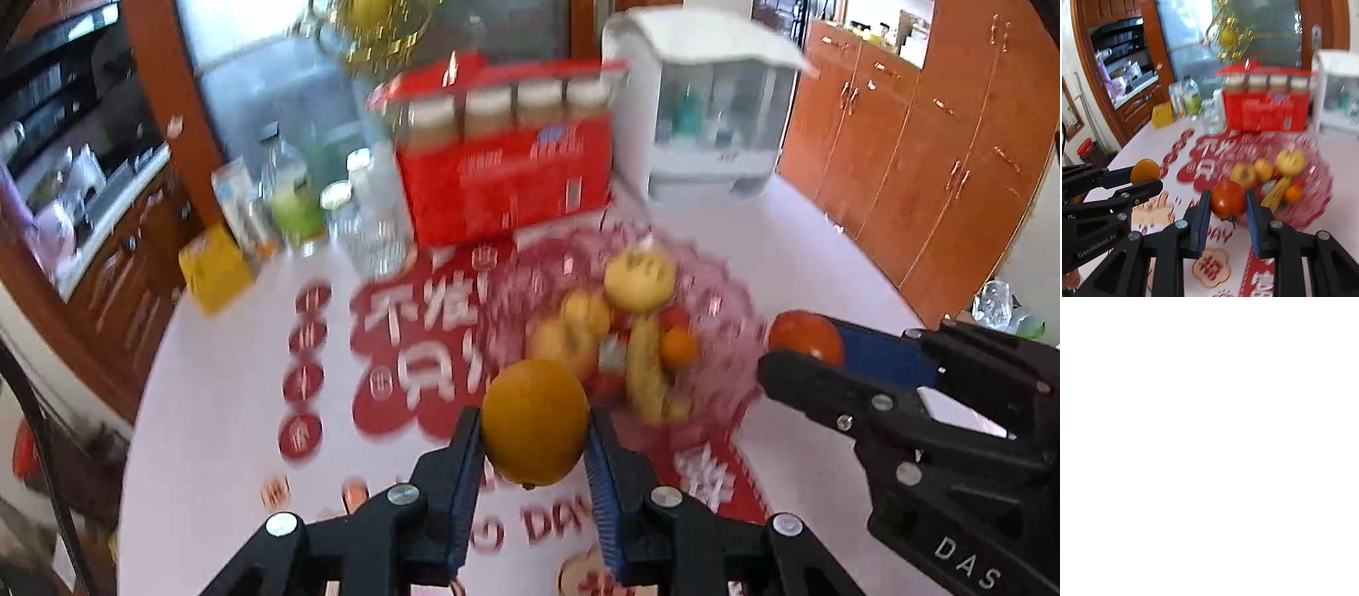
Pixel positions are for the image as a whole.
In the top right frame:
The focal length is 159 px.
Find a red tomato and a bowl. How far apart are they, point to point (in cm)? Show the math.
Red tomato: pixel (1228, 199), depth: about 10.9 cm
Bowl: pixel (1318, 181), depth: about 32.3 cm
Offset in the image plane: about 21.4 cm
Depth offset = 32.3 - 10.9 = 21.4 cm
Straight-line distance = sqrt(offset in the image plane^2 + depth offset^2) = sqrt(21.4^2 + 21.4^2) = 30.3 cm
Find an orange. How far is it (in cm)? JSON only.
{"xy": [1146, 170], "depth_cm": 14.4}
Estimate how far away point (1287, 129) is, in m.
0.524
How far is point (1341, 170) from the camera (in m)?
0.384
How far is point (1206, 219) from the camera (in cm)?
9.4
